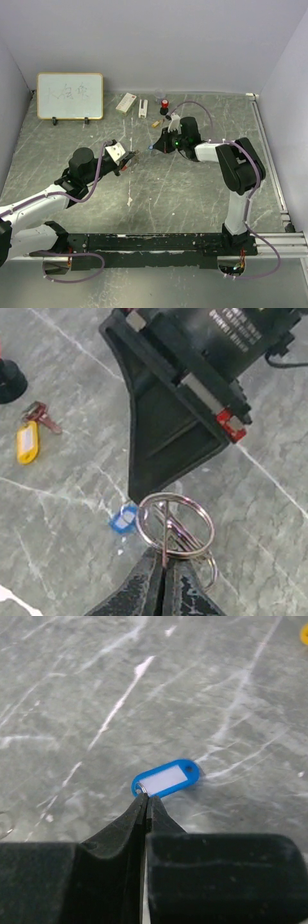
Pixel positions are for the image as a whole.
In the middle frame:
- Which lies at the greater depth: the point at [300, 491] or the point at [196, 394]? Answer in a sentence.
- Of the two, the point at [300, 491] and the point at [196, 394], the farther is the point at [300, 491].
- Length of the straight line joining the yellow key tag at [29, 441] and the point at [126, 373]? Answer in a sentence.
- The segment joining the yellow key tag at [29, 441] and the point at [126, 373] has a length of 0.195 meters.
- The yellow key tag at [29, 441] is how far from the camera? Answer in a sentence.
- Looking through the camera, the yellow key tag at [29, 441] is about 0.460 meters away.
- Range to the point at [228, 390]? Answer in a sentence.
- The estimated depth of the point at [228, 390] from the camera is 0.282 meters.
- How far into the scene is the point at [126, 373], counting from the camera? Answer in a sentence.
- The distance between the lens and the point at [126, 373] is 0.293 meters.
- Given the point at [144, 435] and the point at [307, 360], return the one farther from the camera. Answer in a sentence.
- In terms of distance to the camera, between the point at [144, 435] and the point at [307, 360] the larger belongs to the point at [307, 360].
